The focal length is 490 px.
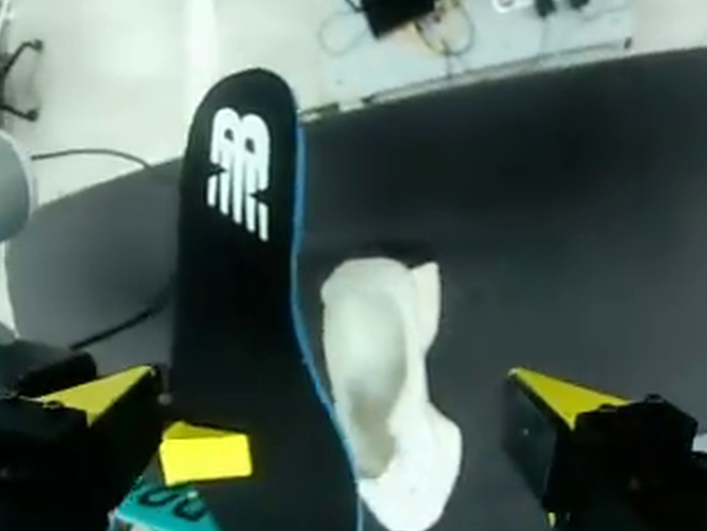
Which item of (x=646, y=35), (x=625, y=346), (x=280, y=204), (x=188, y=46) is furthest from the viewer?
(x=188, y=46)

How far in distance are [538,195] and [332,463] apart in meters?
0.313

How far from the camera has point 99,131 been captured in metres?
1.643

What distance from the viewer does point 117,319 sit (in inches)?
24.81

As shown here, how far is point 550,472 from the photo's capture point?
0.076 metres

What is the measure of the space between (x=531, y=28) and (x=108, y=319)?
40.68 inches

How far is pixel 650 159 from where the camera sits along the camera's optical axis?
0.368 metres

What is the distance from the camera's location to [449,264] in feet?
1.475

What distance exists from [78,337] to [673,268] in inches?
31.01

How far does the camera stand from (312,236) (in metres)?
0.500

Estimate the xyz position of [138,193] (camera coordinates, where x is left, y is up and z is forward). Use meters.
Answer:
(0.286, 0.090, 0.594)

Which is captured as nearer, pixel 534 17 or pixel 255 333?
pixel 255 333

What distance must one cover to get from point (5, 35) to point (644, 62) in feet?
9.441

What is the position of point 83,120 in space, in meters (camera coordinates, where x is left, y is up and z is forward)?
(1.100, 0.560, 1.680)

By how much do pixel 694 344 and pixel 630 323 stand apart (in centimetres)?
7.3

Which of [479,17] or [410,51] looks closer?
[479,17]

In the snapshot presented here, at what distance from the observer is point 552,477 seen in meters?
0.075

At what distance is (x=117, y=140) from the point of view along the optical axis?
5.261 ft

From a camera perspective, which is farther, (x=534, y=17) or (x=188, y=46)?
(x=188, y=46)

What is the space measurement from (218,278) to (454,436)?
34.2 centimetres

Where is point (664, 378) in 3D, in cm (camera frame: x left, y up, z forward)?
(-29.3, -11.8, 38.3)

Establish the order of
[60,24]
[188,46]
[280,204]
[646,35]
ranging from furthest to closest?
[60,24], [188,46], [646,35], [280,204]

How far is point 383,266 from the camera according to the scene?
0.400 meters
